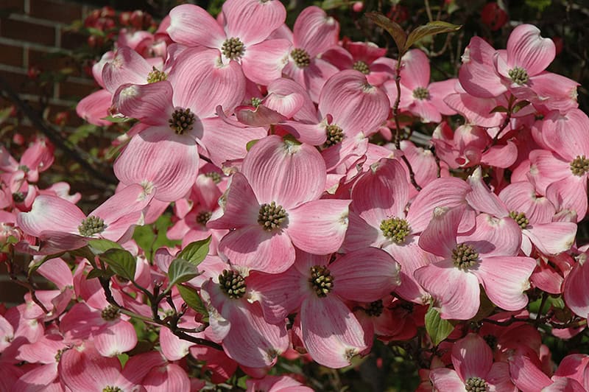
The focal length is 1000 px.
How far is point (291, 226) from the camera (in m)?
0.584
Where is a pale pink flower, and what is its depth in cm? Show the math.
Position in the image: (386, 222)
Edge pixels: (370, 166), (414, 301)
Span in pixels = √((414 − 370)² + (301 − 166)²) = 142 px
Real span ≈ 8.6 cm
Depth = focal length × real span ÷ span in pixels = 1000 × 8.6 ÷ 142 = 60.6 cm
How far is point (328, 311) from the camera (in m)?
0.590
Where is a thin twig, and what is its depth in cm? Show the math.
Position in the image: (398, 124)
Edge pixels: (400, 53), (416, 189)
Span in pixels = √((416 − 400)² + (189 − 53)²) = 137 px
Real span ≈ 9.4 cm
Depth = focal length × real span ÷ span in pixels = 1000 × 9.4 ÷ 137 = 68.6 cm
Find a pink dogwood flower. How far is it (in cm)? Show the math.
Position in the image: (327, 299)
Edge pixels: (264, 317), (397, 278)
Span in pixels = √((397 − 264)² + (317 − 278)²) = 139 px
Real span ≈ 8.1 cm
Depth = focal length × real span ÷ span in pixels = 1000 × 8.1 ÷ 139 = 58.3 cm
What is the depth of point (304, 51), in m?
0.769
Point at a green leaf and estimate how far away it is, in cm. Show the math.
Position in the image: (429, 32)
Edge pixels: (405, 43), (461, 26)
Span in pixels = √((461 − 405)² + (43 − 26)²) = 59 px
Real span ≈ 3.7 cm
Depth = focal length × real span ÷ span in pixels = 1000 × 3.7 ÷ 59 = 62.7 cm
